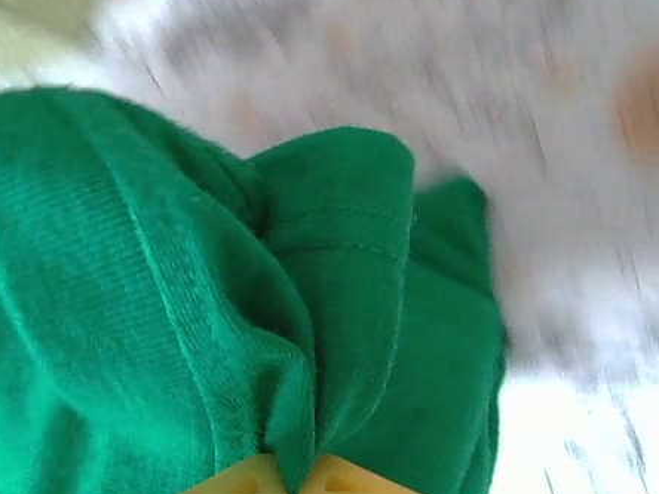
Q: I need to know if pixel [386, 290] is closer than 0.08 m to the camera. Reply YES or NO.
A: NO
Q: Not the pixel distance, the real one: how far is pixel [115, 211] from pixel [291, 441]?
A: 0.043 m
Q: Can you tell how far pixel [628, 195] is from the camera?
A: 0.204 m
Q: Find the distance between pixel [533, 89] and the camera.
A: 0.229 m
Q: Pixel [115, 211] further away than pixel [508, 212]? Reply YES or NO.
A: NO
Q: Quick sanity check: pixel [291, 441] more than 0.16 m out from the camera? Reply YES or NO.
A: NO
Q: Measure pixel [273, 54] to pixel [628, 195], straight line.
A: 0.187 m
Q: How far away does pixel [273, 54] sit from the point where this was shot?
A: 0.308 m
